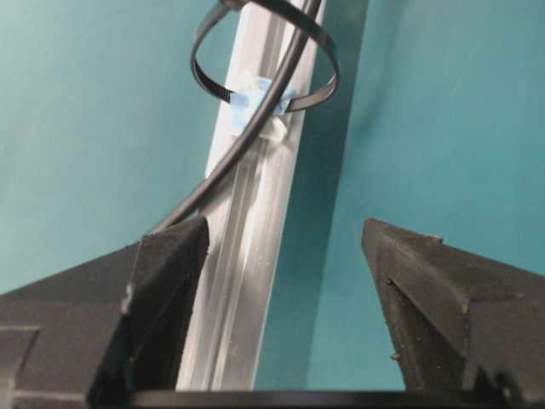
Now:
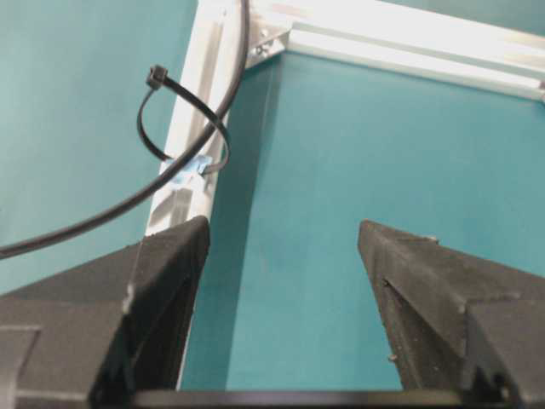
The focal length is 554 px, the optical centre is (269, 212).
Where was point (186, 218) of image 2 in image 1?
[257, 181]
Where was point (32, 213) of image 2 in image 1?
[39, 154]
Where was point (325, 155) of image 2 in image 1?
[450, 80]
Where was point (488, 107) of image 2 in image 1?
out of view
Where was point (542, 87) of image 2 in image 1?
out of view
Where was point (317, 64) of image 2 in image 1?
out of view
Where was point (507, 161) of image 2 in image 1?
out of view
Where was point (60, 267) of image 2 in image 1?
[79, 235]
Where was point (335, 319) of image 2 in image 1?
hidden
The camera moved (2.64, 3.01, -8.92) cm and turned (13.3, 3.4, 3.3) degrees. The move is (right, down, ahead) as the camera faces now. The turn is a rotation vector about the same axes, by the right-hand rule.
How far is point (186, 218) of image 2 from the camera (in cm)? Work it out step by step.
Same point in image 1: (257, 181)
Lens distortion: small
With the camera's turn undone = (257, 181) rotated by (-13.3, -3.4, -3.3) degrees = (225, 312)
Parallax in y = 312 - 218 = 94 px
Pixels from centre = 312 - 212 = 100 px
Depth = (focal length * move down - pixels from centre * move ahead) / parallax = (554 * 3.01 - 100 * (-8.92)) / 94 = (1667.54 - (-892)) / 94 = 2559.54 / 94 = 27.2 cm
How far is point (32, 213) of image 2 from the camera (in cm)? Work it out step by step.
Same point in image 1: (39, 154)
Lens distortion: small
With the camera's turn undone = (39, 154) rotated by (-13.3, -3.4, -3.3) degrees = (-1, 298)
Parallax in y = 298 - 213 = 85 px
Pixels from centre = 298 - 212 = 86 px
Depth = (focal length * move down - pixels from centre * move ahead) / parallax = (554 * 3.01 - 86 * (-8.92)) / 85 = (1667.54 - (-767.12)) / 85 = 2434.66 / 85 = 28.6 cm
